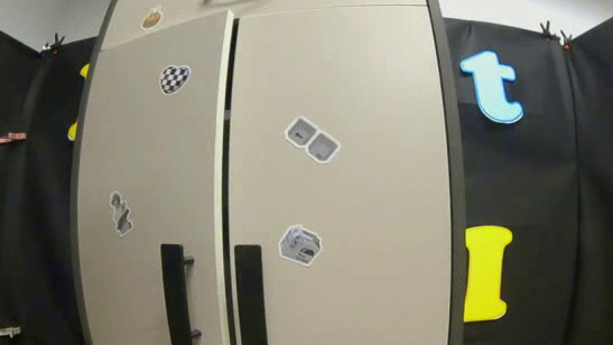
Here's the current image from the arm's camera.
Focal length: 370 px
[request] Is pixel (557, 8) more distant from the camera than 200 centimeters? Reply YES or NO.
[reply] NO
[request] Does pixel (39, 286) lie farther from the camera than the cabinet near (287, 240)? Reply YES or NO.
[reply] YES
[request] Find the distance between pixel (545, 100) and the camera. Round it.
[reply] around 96 centimeters
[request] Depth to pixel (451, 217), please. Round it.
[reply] around 36 centimeters
